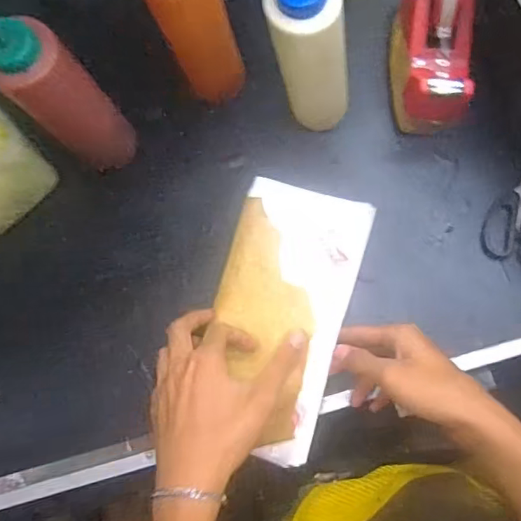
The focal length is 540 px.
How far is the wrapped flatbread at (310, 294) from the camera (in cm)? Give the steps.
Opposite edges: (332, 196), (258, 458)
Physical size ≈ 26.5 cm
Size in the image = sqrt((332 - 258)^2 + (458 - 196)^2) = 272 px
Depth = focal length * physical size / size in the image = 540 * 26.5 / 272 = 52.6 cm
